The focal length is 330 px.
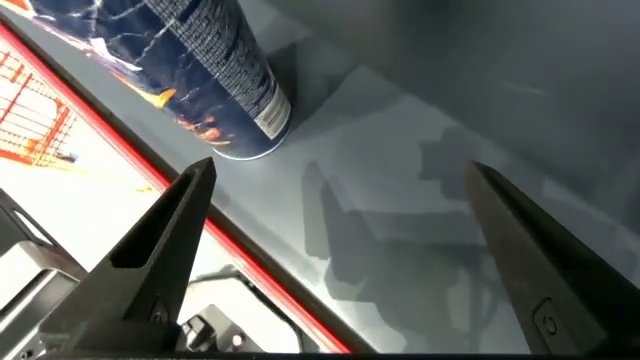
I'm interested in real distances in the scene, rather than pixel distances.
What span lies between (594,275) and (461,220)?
5.18 inches

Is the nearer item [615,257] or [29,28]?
[615,257]

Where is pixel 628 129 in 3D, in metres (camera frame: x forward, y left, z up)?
(0.200, -0.191, 0.031)

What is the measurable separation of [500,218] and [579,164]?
147 mm

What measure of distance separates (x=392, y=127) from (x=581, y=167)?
11.7 cm

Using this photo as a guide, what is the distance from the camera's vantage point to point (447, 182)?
21.0 centimetres

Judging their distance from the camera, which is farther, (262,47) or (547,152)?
(262,47)

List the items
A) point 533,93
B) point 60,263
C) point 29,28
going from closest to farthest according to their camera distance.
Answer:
point 533,93 → point 29,28 → point 60,263

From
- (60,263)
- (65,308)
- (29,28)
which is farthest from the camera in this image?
(60,263)

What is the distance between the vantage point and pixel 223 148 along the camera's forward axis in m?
0.21

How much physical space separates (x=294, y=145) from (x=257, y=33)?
4.00 inches

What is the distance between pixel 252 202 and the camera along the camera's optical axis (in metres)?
0.23

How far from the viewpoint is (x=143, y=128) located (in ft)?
0.83

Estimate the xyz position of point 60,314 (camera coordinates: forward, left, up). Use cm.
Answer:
(6.5, 5.1, -2.7)

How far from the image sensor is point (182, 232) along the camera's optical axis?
0.306 ft

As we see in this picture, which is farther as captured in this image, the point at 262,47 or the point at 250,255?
the point at 262,47

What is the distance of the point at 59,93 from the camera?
0.27m

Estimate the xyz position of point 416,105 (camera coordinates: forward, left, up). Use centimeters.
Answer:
(22.5, -6.7, 5.1)

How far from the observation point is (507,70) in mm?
221

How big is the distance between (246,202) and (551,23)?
244mm

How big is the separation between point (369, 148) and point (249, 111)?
0.09 meters

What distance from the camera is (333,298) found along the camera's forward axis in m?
0.20

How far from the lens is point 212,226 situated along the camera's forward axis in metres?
0.23
